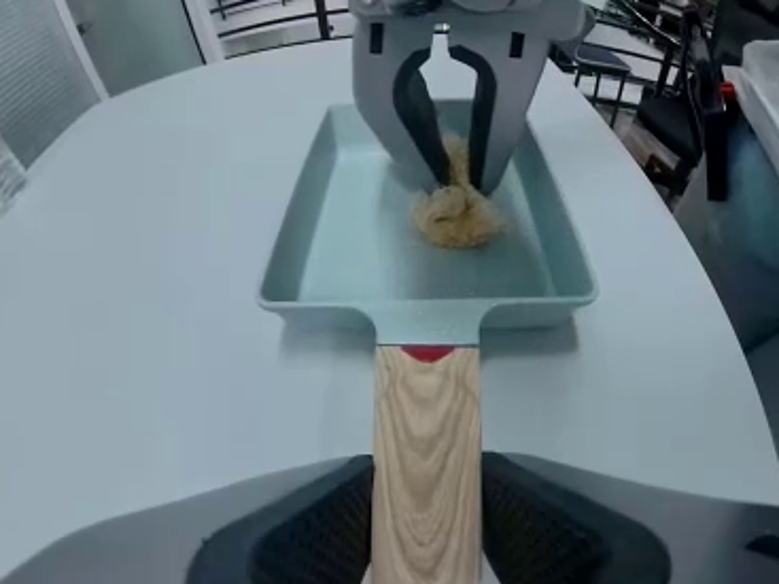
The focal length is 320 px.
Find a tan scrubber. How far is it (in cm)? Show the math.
Pixel: (459, 217)
Opposite edges: (413, 216), (472, 187)
Apparent span = √((472 − 413)² + (216 − 187)²) = 66 px
True span ≈ 4.0 cm
Depth = focal length × true span / apparent span = 320 × 4.0 / 66 = 19.4 cm
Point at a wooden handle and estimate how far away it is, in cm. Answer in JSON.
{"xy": [425, 497], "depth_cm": 9.3}
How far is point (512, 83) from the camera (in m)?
0.136
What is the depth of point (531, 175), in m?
0.207
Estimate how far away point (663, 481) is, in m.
0.114
